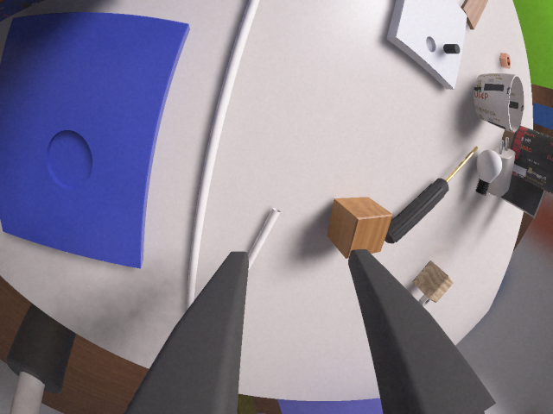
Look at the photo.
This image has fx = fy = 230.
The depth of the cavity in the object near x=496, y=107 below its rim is 31 mm.
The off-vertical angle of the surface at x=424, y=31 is 89 deg.
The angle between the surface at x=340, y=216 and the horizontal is 90 deg.
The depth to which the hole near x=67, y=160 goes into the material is 3 mm.
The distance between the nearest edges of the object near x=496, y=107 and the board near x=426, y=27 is 41 mm.
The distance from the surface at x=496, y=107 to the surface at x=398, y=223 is 136 mm.
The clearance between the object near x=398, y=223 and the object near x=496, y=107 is 27 mm.
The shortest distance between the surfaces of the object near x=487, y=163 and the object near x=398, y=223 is 15 mm.
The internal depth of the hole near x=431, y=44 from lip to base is 3 mm.
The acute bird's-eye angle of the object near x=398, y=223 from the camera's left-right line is 34 deg.
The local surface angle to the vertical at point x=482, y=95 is 9 deg.
